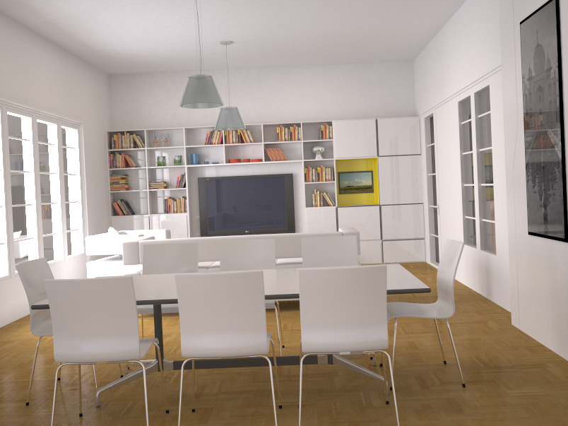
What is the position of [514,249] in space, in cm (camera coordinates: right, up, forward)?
(208, -32, 563)

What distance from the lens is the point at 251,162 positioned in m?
10.7

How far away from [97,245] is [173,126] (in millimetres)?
3382

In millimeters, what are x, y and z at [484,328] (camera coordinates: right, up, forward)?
(1837, -1052, 5723)

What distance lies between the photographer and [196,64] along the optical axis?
1047 centimetres

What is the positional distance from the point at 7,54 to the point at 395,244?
21.6 ft

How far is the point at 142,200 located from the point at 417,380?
25.2 ft

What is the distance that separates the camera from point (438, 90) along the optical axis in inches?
358

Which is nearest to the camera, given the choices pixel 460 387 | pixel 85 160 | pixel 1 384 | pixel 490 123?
pixel 460 387

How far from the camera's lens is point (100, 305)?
3405mm

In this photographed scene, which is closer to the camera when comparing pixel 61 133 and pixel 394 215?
pixel 61 133

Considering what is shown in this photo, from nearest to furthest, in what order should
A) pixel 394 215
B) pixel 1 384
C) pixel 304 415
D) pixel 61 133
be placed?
pixel 304 415 → pixel 1 384 → pixel 61 133 → pixel 394 215

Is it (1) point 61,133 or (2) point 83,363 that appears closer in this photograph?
(2) point 83,363

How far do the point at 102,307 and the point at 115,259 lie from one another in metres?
5.30

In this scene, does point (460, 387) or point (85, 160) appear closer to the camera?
point (460, 387)

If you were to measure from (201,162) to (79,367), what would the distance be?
7.34 metres

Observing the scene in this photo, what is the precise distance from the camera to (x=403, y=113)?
431 inches

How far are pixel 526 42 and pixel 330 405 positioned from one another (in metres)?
3.27

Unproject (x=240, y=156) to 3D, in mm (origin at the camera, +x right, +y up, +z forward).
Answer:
(-761, 992, 10968)

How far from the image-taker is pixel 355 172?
10.9 meters

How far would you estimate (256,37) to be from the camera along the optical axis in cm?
878

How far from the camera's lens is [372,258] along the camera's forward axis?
35.0 ft

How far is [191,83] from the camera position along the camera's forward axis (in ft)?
20.8
